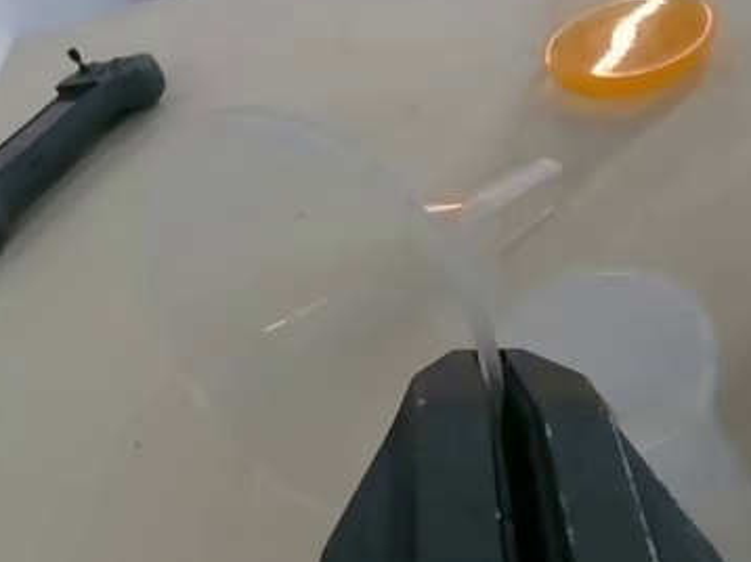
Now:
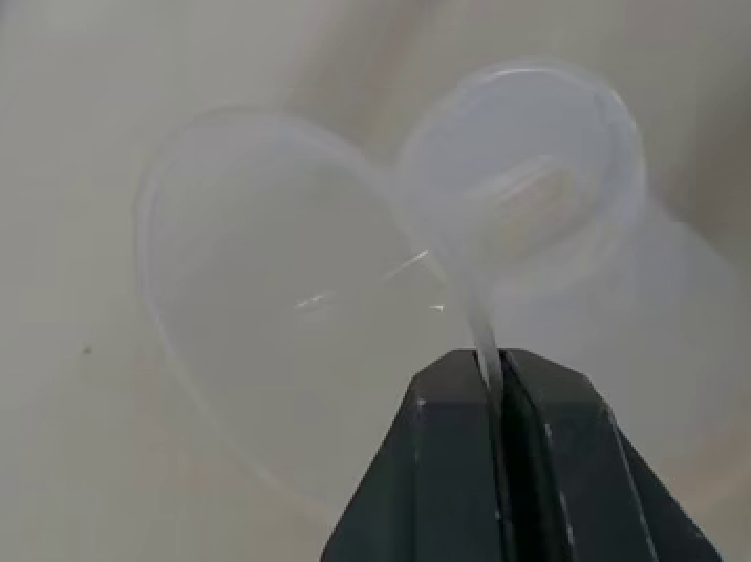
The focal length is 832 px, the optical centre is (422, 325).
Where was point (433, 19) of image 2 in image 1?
[528, 232]
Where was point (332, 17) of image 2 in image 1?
[440, 210]
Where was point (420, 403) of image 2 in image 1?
on the gripper
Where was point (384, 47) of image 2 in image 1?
[480, 245]
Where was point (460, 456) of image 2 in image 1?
on the gripper
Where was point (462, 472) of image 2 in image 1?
on the gripper
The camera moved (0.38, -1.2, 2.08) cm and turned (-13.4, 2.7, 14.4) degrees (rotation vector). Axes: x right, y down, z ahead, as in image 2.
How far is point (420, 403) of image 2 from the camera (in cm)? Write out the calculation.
In image 1: it moves with the camera, so can't triangulate
Depth by eye ≈ 7.5 cm
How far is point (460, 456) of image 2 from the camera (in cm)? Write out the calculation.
In image 1: it moves with the camera, so can't triangulate
Depth by eye ≈ 6.9 cm
